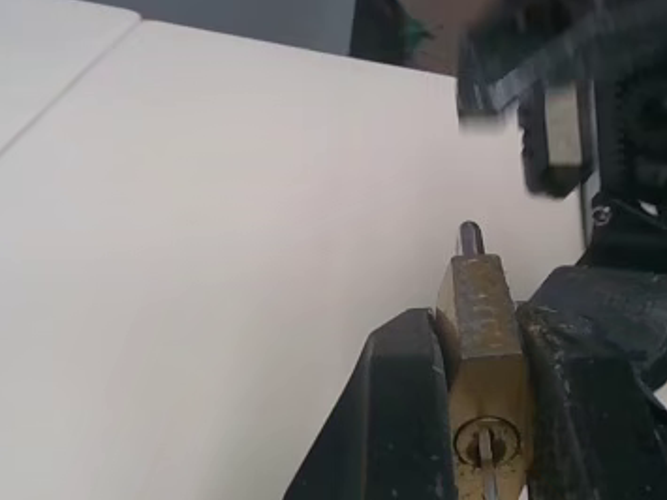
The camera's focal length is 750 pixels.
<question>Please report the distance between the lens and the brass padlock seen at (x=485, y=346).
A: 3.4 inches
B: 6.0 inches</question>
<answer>A</answer>
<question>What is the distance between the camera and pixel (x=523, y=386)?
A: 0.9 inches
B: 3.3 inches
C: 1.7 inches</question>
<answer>B</answer>
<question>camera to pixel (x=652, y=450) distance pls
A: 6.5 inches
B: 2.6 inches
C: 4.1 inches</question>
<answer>B</answer>
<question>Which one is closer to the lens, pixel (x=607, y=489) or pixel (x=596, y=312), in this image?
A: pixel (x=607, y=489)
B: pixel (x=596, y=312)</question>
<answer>A</answer>
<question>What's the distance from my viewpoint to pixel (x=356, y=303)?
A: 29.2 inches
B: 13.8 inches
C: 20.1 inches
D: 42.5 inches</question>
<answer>B</answer>
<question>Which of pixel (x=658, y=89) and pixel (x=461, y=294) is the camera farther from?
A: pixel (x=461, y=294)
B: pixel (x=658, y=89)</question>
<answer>B</answer>
